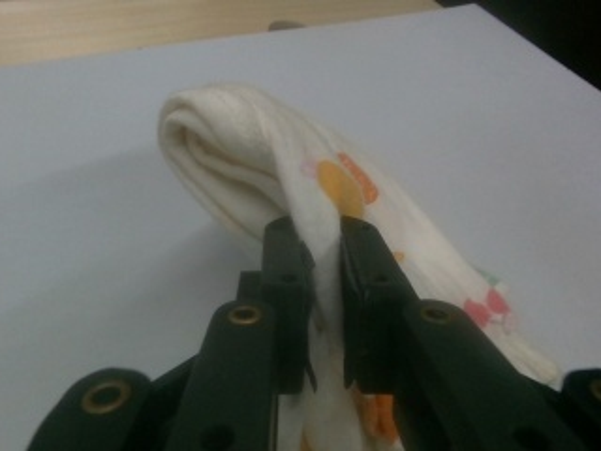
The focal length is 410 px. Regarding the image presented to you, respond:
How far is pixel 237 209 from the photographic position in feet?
0.397

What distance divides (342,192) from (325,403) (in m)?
0.057

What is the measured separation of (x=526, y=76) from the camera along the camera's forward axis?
0.389 m

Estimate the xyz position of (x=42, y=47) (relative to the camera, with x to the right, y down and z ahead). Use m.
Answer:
(-0.163, -0.112, 0.247)

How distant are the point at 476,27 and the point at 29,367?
0.471 m

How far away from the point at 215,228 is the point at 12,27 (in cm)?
20.6

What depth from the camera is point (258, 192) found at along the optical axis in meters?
0.122

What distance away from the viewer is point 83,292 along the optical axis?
148mm

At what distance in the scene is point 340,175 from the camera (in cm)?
12.2

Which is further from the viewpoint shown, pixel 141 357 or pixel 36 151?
pixel 36 151

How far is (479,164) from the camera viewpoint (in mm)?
277

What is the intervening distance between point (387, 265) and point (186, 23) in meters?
0.300

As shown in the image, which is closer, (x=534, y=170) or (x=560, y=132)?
(x=534, y=170)

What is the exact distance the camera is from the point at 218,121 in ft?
0.350

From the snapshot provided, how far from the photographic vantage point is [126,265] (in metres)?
0.159

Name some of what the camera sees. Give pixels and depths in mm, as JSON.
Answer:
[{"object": "cloth", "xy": [293, 188], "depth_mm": 105}]

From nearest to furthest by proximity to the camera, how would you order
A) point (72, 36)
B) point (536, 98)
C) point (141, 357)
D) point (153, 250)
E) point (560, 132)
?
1. point (141, 357)
2. point (153, 250)
3. point (72, 36)
4. point (560, 132)
5. point (536, 98)

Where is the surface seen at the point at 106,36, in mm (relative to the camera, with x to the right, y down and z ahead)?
(-134, -130, 273)
